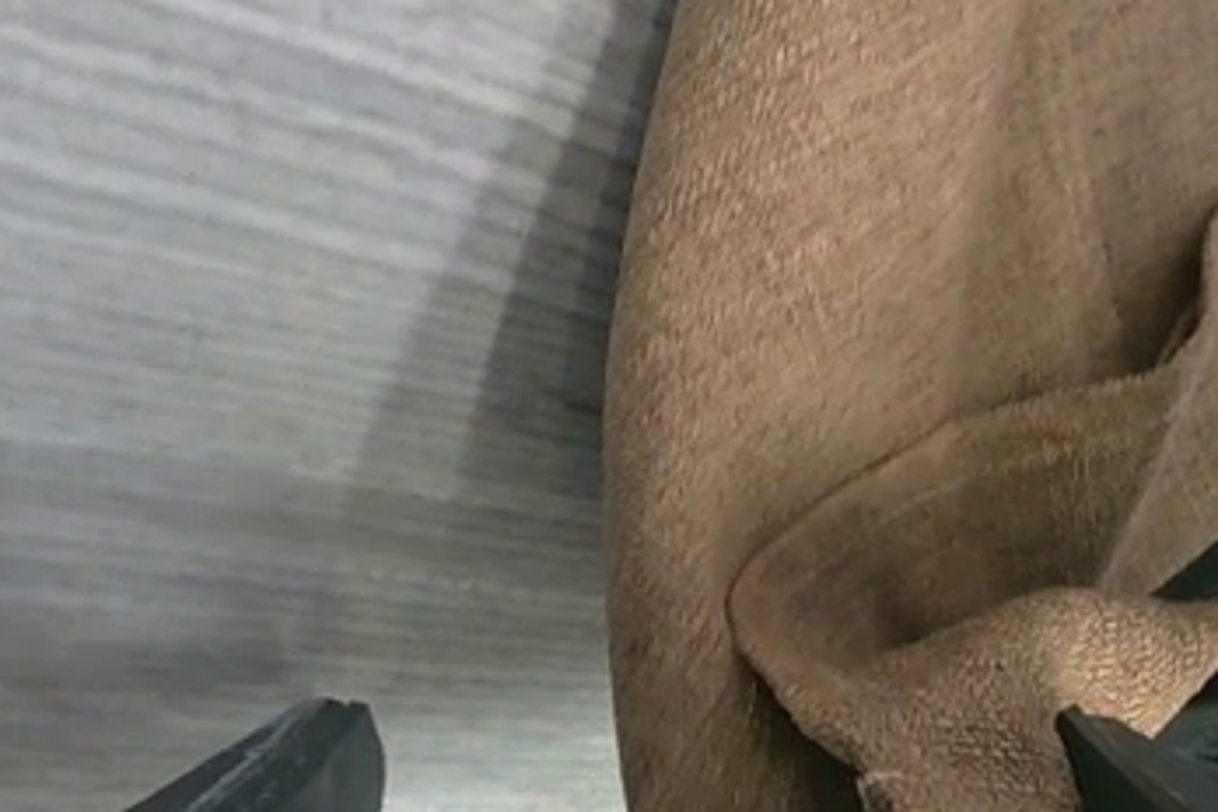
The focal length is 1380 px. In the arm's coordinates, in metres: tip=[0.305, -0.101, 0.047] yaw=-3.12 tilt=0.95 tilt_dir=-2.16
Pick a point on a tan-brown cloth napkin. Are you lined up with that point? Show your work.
Tan-brown cloth napkin: at (1114, 75)
Going straight down, the gripper lands at: (659, 725)
Gap right in the picture ≈ 0.110 m
Gap up in the picture ≈ 0.089 m
Picture right, in the arm's axes = (cos(yaw), sin(yaw)) = (cos(-3.12), sin(-3.12)) = (-1.000, -0.022)
Picture up, in the arm's axes = (-sin(yaw), cos(yaw)) = (0.022, -1.000)
Move = gap right × picture right + gap up × picture up = 0.110 × (-1.000, -0.022) + 0.089 × (0.022, -1.000) = (-0.108, -0.091) m
New position = tip + move = (0.305, -0.101) + (-0.108, -0.091) = (0.197, -0.192) m
Length of the move = √((-0.108)² + (-0.091)²) = 0.141 m
Lined up (within 0.02 m)? 0.141 ≥ 0.02, so no
